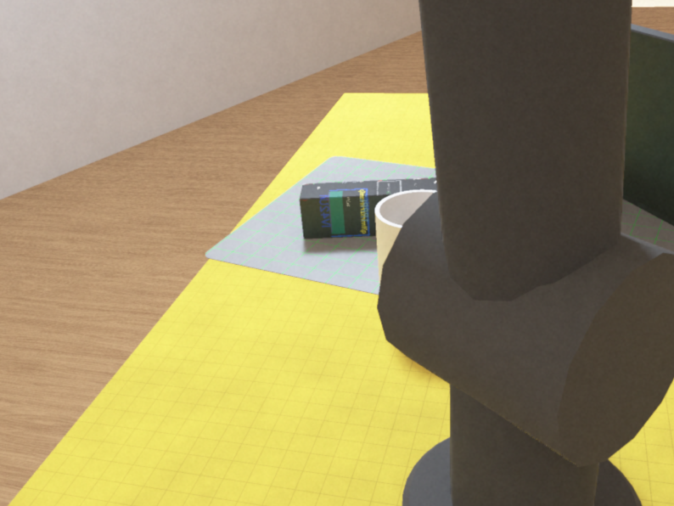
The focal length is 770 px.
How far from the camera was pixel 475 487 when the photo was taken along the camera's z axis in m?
0.365

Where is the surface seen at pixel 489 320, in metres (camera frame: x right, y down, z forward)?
(0.060, 0.027, 0.304)

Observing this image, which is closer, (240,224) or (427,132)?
(240,224)

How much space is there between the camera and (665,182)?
68.7cm

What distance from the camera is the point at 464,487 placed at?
0.375 meters

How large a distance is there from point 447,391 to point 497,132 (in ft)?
1.005

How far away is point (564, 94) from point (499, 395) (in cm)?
12.4

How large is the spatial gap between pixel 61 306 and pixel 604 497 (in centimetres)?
195.0

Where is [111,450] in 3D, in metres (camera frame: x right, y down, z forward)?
(-0.149, 0.131, 0.509)

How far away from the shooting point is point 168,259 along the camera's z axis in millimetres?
2323

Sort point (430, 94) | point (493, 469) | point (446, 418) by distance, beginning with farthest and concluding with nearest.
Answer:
point (446, 418) → point (493, 469) → point (430, 94)

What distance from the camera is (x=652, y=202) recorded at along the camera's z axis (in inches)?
28.62

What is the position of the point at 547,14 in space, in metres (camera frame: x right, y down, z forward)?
(0.065, -0.074, 0.237)

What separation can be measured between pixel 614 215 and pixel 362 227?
45.6 cm

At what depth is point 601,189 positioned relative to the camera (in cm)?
27.8

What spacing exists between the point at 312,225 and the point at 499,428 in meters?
0.427

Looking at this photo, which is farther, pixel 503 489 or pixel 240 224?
pixel 240 224

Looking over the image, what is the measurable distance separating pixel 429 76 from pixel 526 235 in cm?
6.8

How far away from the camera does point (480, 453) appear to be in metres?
0.353

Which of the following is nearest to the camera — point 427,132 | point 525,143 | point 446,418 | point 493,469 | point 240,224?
point 525,143

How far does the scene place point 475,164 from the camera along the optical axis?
0.903ft

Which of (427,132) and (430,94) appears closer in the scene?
(430,94)

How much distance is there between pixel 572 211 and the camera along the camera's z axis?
0.277 meters
